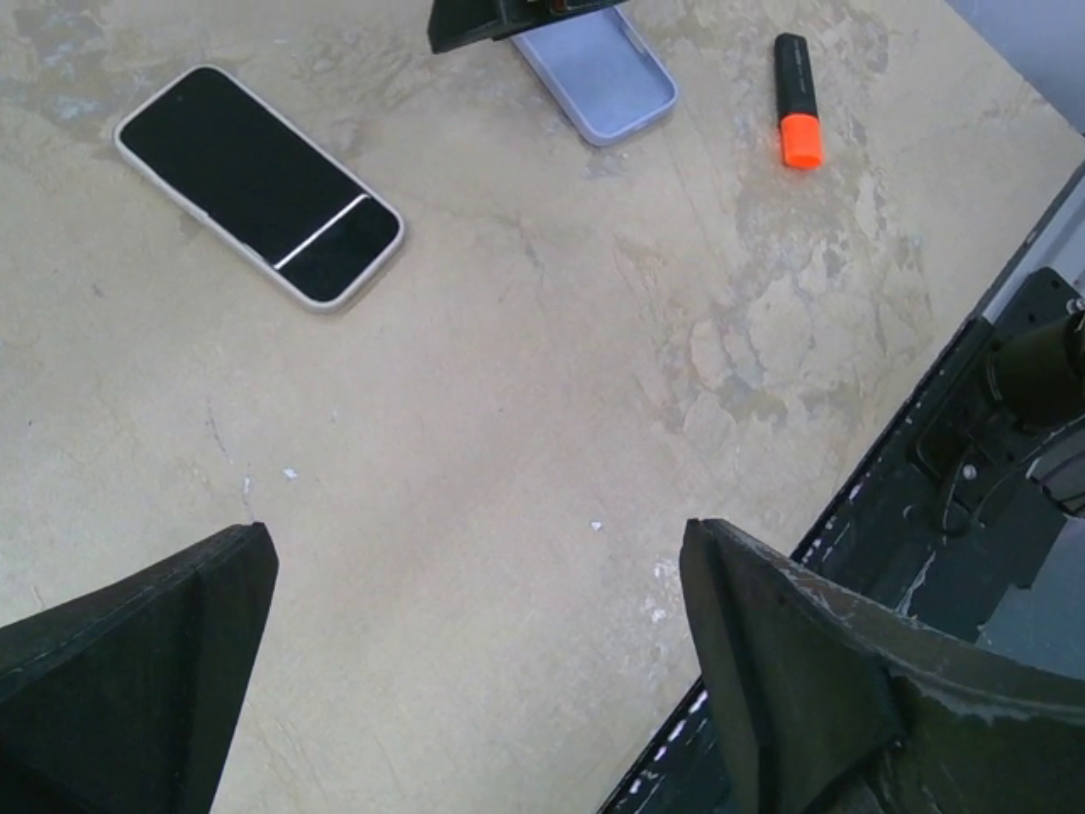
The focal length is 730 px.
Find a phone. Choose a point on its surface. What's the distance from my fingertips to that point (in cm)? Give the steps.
Where the fingertips would meet: pixel (479, 537), depth ≈ 14.8 cm
Phone: pixel (209, 143), depth ≈ 39.2 cm
Forward = object depth - fingertip depth = 39.2 - 14.8 = 24.4 cm
Right of the fingertips ≈ -15.9 cm
Down from the fingertips ≈ -17.1 cm
Distance = sqrt(forward^2 + right^2 + down^2) = sqrt(24.4^2 + (-15.9)^2 + (-17.1)^2) = 33.8 cm
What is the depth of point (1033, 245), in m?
0.532
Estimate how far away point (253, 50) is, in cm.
42.6
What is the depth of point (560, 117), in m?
0.465
